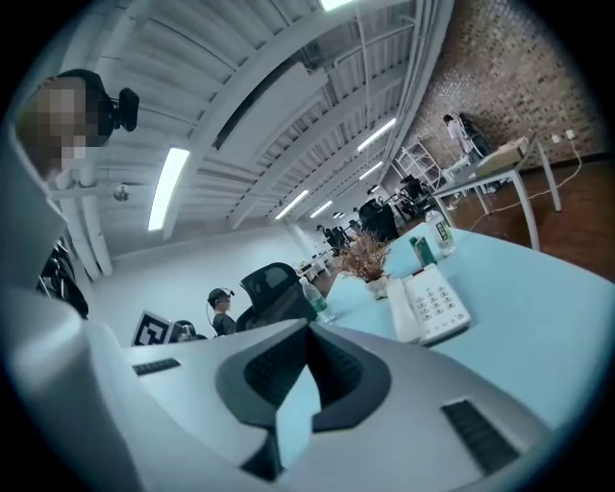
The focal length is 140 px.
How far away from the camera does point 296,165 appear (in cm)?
331.2

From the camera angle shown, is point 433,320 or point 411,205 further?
point 411,205

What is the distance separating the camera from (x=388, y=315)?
0.393 m

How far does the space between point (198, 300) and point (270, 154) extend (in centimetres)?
293.3

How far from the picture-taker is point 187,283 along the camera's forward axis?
6.564ft

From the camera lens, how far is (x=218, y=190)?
8.010ft

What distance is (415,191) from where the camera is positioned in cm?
322.9

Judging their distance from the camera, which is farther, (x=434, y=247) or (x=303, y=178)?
(x=303, y=178)

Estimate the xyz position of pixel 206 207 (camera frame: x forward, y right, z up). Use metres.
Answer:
(2.600, -2.117, 0.793)

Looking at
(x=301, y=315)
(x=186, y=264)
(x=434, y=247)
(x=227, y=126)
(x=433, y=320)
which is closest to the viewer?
(x=433, y=320)

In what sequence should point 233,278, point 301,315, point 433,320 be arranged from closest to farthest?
point 433,320
point 301,315
point 233,278

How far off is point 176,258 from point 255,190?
6.845 feet

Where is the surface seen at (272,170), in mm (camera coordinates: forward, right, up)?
(2772, -744, 1551)

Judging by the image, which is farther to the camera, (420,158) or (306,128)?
(420,158)

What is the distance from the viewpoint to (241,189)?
289.0 centimetres

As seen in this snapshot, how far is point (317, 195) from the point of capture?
478.0cm

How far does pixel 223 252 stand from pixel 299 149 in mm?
2625

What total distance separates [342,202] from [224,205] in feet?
12.177

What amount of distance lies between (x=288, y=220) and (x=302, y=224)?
1.660 feet

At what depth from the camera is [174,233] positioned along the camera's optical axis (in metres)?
2.212

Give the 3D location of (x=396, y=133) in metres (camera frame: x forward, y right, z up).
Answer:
(3.491, 2.781, 3.549)

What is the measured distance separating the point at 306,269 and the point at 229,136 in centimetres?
345.0

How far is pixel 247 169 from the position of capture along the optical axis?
2489 mm
